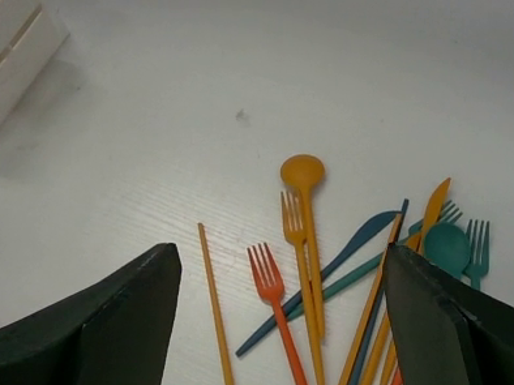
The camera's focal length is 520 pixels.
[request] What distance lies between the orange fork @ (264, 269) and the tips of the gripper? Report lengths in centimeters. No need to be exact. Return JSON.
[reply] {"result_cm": 30}
